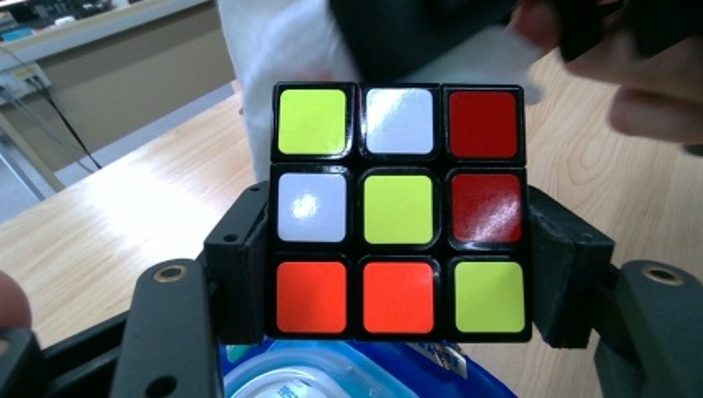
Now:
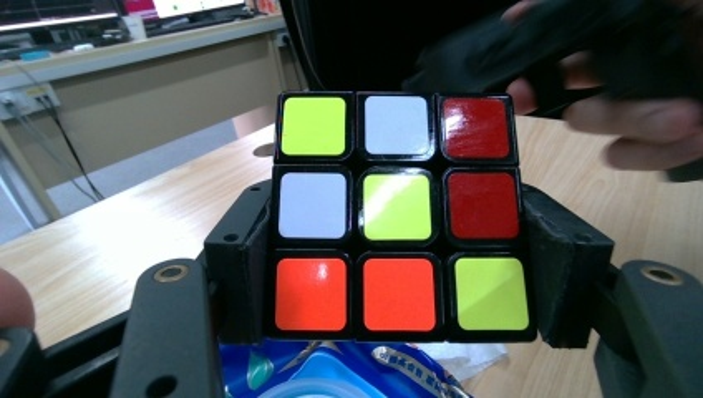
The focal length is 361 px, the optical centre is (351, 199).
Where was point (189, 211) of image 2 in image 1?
[174, 179]
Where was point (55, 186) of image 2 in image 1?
[62, 169]
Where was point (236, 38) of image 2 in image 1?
out of view
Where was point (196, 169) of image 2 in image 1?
[181, 135]
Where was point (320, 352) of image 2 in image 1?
hidden
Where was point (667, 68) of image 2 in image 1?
out of view
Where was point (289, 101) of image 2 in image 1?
moved
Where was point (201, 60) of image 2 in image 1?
[189, 23]
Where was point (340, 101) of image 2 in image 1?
moved
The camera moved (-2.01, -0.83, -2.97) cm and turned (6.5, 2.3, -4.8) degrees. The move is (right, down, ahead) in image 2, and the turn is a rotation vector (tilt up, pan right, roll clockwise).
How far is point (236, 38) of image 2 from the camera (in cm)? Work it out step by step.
Same point in image 1: out of view, so can't triangulate
Depth ≈ 167.4 cm
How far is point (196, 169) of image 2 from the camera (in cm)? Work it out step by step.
Same point in image 1: (181, 135)
Lens distortion: small
Without the rotation = (181, 135) rotated by (-6.5, -2.3, 4.8) degrees = (170, 161)
Disparity in x = 170 − 196 = -26 px
Pixels from centre = 170 − 351 = -181 px
Depth = (focal length × move right − pixels from centre × move ahead) / disparity = (361 × (-2.01) − (-181) × (-2.97)) / (-26) = (-725.61 − 537.57) / (-26) = -1263.18 / (-26) = 48.6 cm
